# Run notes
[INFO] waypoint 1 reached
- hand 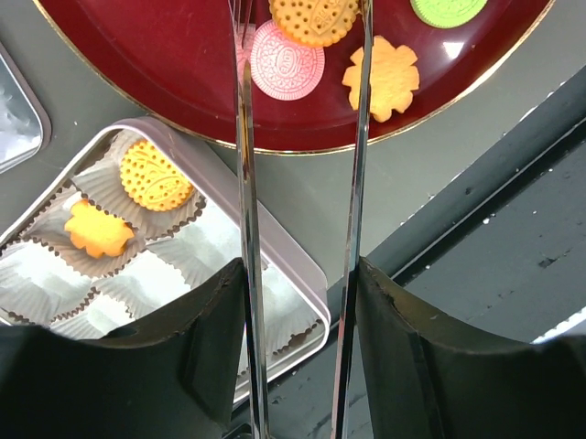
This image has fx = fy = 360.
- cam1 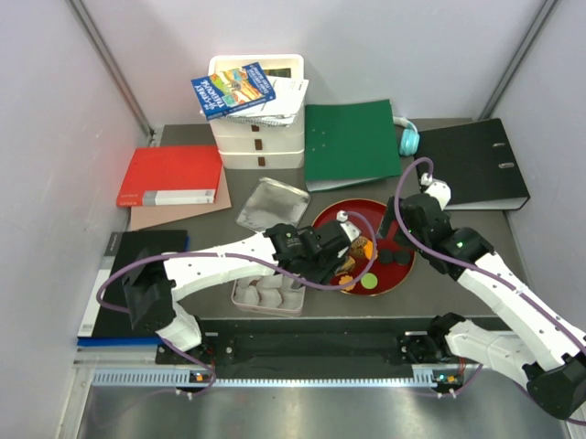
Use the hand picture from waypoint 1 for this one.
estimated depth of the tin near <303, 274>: 0.23 metres
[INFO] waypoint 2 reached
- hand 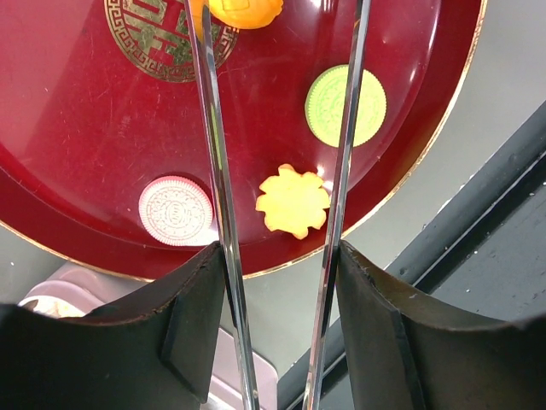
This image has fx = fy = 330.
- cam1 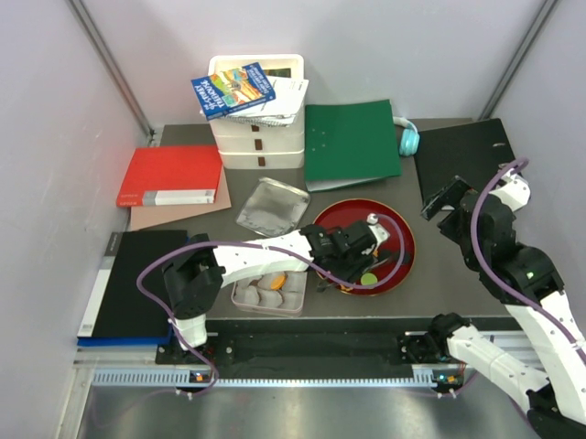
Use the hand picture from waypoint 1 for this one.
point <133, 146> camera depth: 0.22 metres
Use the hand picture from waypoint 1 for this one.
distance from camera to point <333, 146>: 0.21 metres
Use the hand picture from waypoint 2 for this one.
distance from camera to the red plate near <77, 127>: 0.19 metres
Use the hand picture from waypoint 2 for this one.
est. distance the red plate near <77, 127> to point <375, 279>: 0.18 metres
